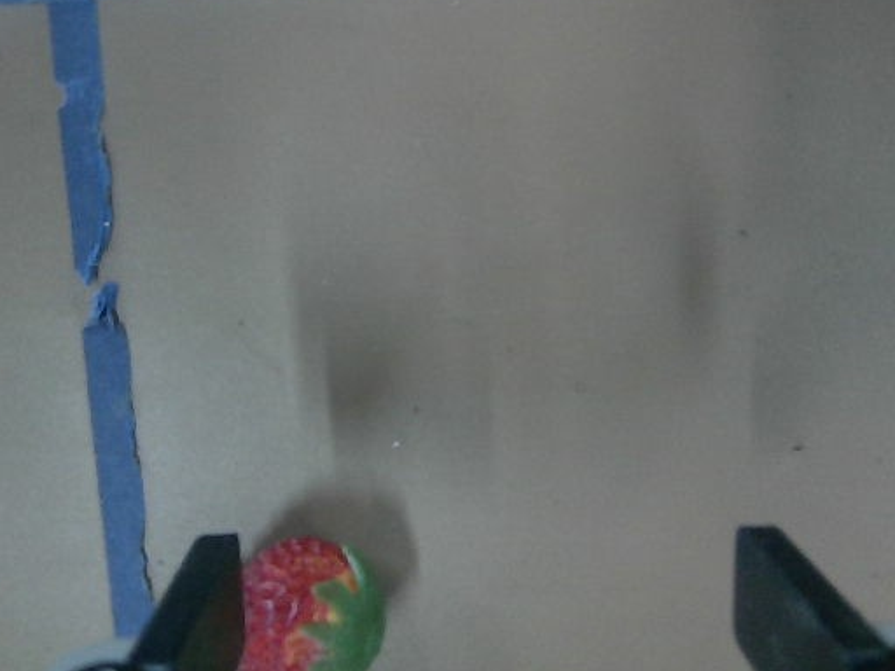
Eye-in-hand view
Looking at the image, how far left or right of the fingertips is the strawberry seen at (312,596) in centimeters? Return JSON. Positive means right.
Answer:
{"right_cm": -3.4}
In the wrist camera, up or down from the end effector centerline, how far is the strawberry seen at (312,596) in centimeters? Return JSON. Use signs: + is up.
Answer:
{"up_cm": -1.1}
